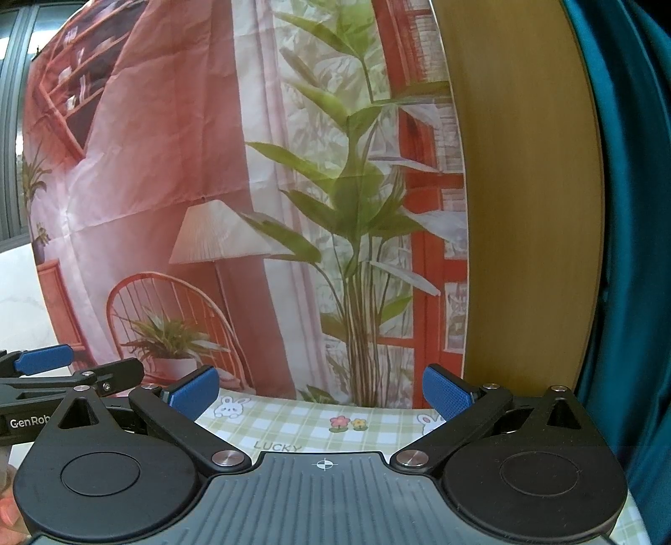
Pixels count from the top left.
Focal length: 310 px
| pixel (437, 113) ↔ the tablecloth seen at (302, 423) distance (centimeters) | 66.5 |
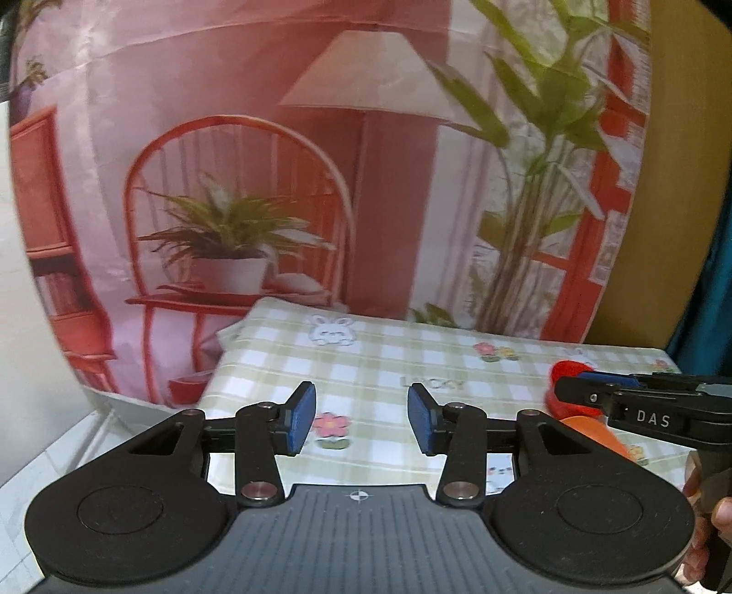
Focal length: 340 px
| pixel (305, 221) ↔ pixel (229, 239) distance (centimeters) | 13.4 |
